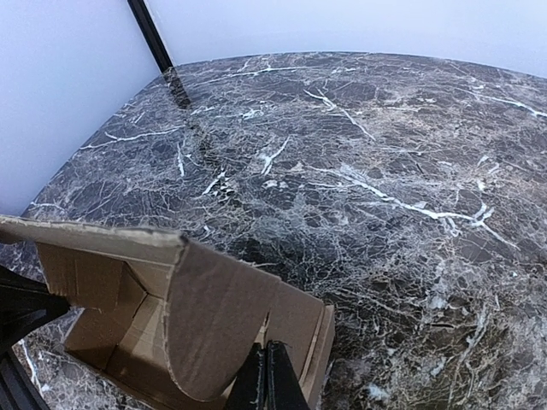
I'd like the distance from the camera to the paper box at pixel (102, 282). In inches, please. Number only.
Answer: 7.4
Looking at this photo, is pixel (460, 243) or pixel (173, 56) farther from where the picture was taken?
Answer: pixel (173, 56)
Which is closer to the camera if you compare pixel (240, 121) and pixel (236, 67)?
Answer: pixel (240, 121)
